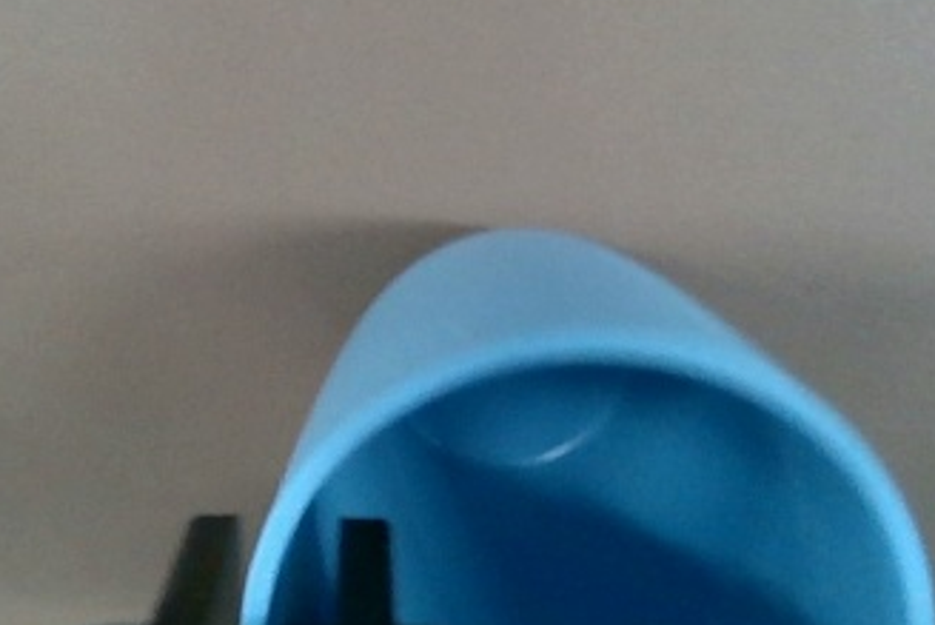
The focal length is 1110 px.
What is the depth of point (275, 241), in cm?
22.3
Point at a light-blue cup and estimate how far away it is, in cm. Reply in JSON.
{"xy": [608, 489], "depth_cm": 19.4}
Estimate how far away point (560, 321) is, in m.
0.140
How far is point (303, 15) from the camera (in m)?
0.216
